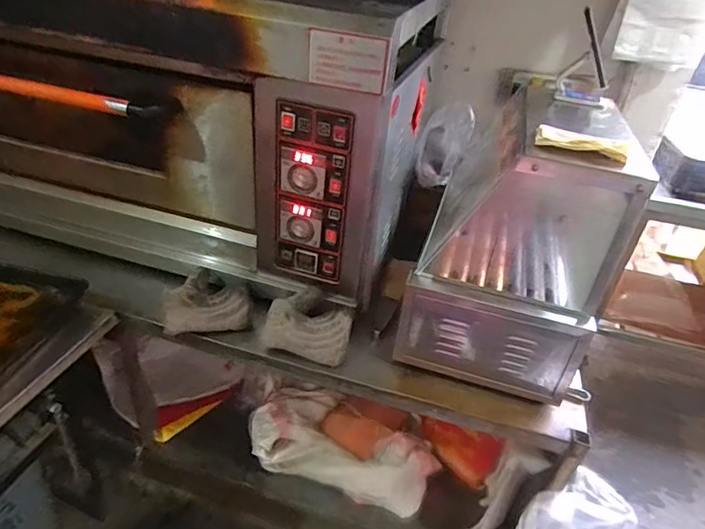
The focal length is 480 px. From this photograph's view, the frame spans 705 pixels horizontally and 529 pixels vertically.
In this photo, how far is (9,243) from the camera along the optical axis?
3.965 feet

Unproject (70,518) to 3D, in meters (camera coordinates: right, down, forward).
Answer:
(-0.741, 0.669, 1.262)

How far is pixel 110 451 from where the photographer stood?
4.466 ft

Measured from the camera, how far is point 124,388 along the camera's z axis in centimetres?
140.4

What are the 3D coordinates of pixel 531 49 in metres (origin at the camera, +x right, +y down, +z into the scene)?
(0.577, -0.692, 1.545)

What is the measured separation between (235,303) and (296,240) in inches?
7.50

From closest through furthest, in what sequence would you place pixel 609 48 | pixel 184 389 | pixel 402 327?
1. pixel 402 327
2. pixel 609 48
3. pixel 184 389

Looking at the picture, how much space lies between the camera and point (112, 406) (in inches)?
52.90

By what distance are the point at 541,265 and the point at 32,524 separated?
1358 millimetres

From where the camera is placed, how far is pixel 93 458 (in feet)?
4.334

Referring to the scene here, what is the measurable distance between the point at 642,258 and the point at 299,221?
78.17 inches

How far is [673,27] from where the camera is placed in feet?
4.048

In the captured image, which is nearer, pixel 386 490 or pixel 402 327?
pixel 402 327

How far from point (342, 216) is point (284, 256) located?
0.582ft

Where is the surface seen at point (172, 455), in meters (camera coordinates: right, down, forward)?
(-0.533, 0.566, 1.420)

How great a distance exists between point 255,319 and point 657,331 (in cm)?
181.9

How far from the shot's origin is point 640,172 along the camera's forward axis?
73.2 centimetres

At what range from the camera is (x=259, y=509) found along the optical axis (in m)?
1.361

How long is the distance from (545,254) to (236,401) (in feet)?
3.360

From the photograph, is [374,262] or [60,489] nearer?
[374,262]

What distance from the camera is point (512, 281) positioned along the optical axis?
97.5 centimetres

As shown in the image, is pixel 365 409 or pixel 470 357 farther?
pixel 365 409

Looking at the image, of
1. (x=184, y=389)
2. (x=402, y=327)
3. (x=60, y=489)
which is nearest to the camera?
(x=402, y=327)
